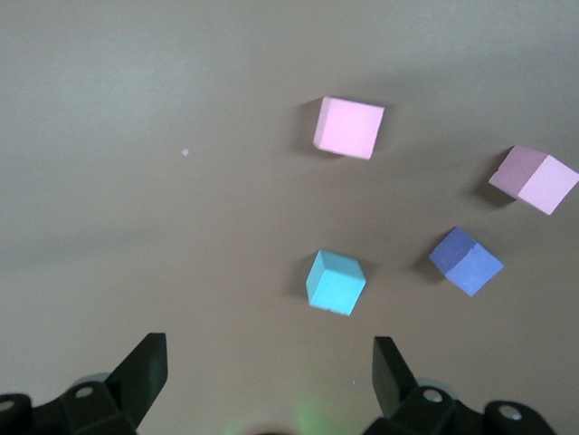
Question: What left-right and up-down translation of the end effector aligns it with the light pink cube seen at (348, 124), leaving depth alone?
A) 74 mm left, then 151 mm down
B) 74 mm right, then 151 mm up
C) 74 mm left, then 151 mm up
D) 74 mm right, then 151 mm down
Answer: B)

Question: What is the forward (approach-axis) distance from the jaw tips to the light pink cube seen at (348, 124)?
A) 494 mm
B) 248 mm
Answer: B)

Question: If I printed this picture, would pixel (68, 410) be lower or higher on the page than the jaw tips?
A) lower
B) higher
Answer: A)

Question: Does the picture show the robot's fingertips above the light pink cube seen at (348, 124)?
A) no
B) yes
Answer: A)

